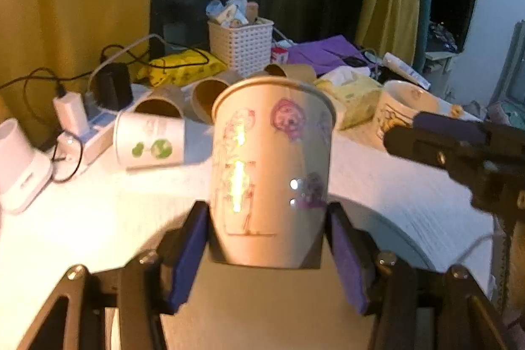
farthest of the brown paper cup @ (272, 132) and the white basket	The white basket.
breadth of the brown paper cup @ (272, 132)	0.053 metres.
